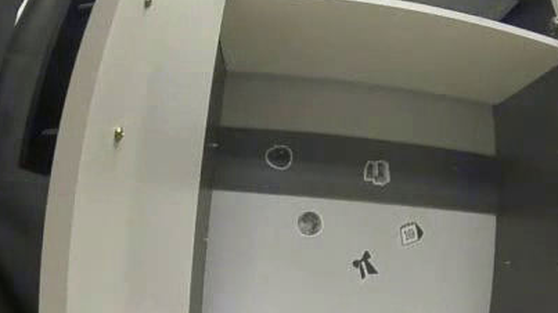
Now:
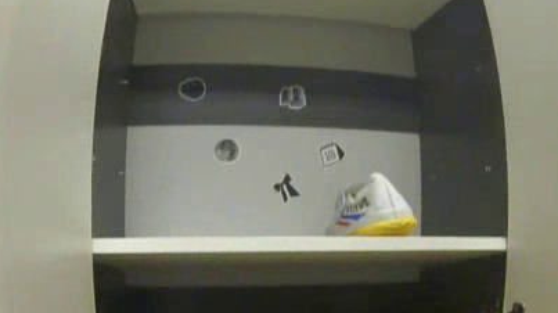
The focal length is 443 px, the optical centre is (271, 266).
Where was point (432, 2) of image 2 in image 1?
[519, 79]
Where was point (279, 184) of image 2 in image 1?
[358, 261]
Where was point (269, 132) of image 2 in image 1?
[351, 206]
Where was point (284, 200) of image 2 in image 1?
[362, 277]
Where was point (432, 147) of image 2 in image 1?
[507, 231]
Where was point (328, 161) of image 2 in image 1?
[407, 240]
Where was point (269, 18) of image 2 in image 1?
[358, 88]
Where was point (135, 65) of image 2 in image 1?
[223, 127]
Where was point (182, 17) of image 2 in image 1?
[270, 78]
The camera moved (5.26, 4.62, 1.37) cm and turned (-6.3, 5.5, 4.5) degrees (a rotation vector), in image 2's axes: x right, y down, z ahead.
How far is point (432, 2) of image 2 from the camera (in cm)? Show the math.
In image 1: (519, 79)
Lens distortion: too large to triangulate
Depth ≈ 53.9 cm
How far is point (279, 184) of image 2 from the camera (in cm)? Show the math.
In image 1: (358, 261)
Lens distortion: too large to triangulate
Depth ≈ 67.1 cm
